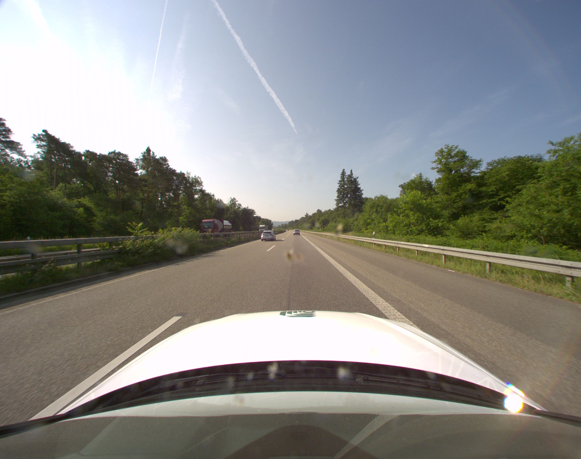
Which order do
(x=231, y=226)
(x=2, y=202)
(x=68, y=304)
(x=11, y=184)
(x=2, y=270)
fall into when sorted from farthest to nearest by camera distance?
1. (x=231, y=226)
2. (x=11, y=184)
3. (x=2, y=202)
4. (x=2, y=270)
5. (x=68, y=304)

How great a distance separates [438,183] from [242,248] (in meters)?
36.8

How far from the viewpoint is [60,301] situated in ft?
16.7

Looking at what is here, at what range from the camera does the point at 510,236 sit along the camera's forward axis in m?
19.7

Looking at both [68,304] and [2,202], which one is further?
[2,202]

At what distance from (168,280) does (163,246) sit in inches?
204

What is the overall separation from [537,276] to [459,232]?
58.8 feet

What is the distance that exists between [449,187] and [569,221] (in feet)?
82.7

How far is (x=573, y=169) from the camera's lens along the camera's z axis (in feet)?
44.0

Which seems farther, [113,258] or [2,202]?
[2,202]

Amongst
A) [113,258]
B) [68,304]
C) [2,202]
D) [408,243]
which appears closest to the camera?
[68,304]

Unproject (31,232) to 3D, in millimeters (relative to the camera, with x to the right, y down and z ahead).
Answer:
(-32779, 532, 27085)

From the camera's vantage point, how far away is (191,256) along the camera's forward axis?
13654 millimetres

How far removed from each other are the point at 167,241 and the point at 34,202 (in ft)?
97.0

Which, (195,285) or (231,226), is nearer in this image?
(195,285)

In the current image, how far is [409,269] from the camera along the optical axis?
8.12m

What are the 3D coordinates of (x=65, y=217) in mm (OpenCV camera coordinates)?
(-33370, -1554, 31660)

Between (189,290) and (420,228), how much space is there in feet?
61.7

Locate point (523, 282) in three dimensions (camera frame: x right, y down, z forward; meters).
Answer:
(5.94, 1.40, 5.64)

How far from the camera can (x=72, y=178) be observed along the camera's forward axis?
154 ft

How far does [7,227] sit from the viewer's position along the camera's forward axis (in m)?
23.8

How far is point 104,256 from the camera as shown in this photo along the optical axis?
28.3ft

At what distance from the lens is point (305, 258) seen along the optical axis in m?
11.5
